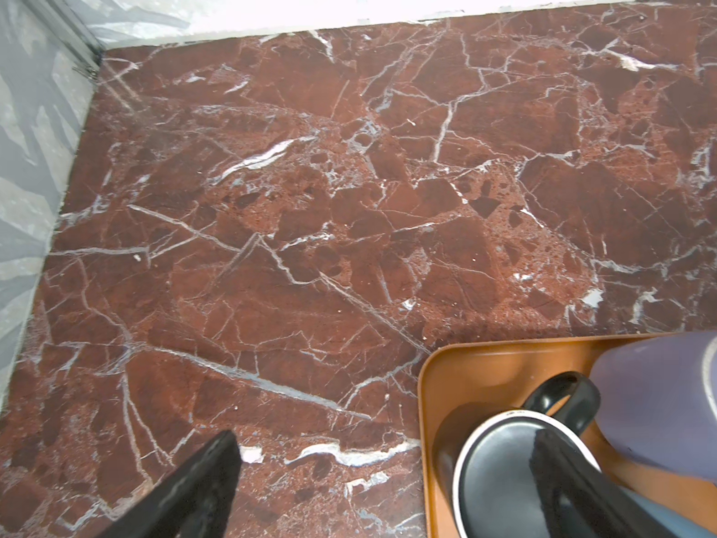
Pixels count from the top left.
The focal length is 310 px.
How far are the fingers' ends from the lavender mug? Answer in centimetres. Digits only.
20
